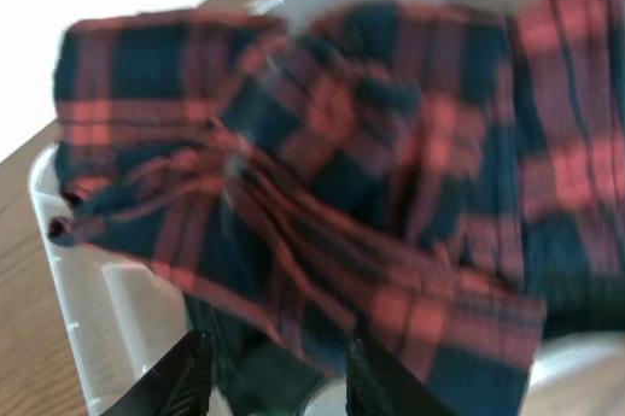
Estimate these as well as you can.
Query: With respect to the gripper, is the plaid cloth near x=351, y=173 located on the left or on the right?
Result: right
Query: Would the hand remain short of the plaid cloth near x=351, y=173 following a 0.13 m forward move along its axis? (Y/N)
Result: N
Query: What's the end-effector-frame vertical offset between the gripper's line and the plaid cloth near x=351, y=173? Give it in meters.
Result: up 0.008 m
